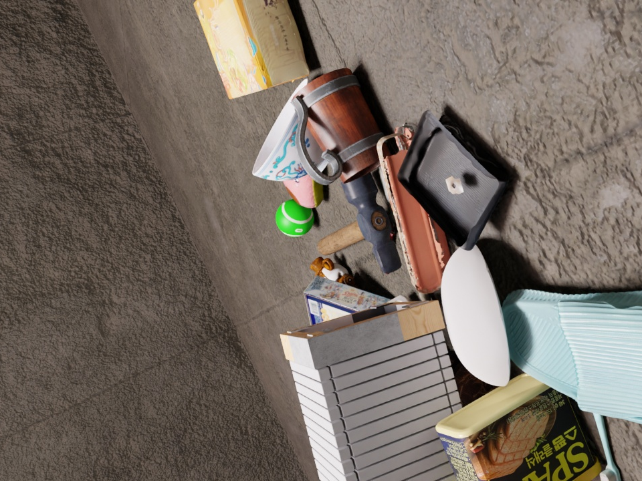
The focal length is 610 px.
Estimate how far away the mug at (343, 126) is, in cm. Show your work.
Opposite edges: (311, 80), (357, 178)
Physical size ≈ 12.4 cm
Apparent size = √((357 - 311)² + (178 - 80)²) = 108 px
Depth = focal length · physical size / apparent size = 610 · 12.4 / 108 = 70.0 cm
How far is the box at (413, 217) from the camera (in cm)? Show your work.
Opposite edges: (389, 134), (437, 290)
Physical size ≈ 18.2 cm
Apparent size = √((437 - 389)² + (290 - 134)²) = 163 px
Depth = focal length · physical size / apparent size = 610 · 18.2 / 163 = 68.1 cm
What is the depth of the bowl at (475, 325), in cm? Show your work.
Opposite edges: (460, 247), (490, 385)
Physical size ≈ 14.4 cm
Apparent size = √((490 - 460)² + (385 - 247)²) = 141 px
Depth = focal length · physical size / apparent size = 610 · 14.4 / 141 = 62.3 cm
